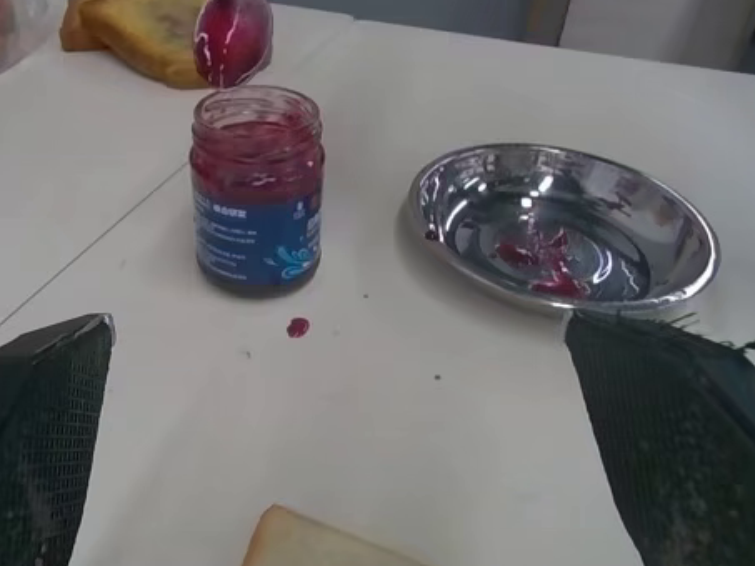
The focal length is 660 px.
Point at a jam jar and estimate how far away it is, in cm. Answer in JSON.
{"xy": [255, 153], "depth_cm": 25.9}
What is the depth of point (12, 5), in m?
0.515
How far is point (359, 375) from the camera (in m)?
0.265
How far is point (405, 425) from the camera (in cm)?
24.4
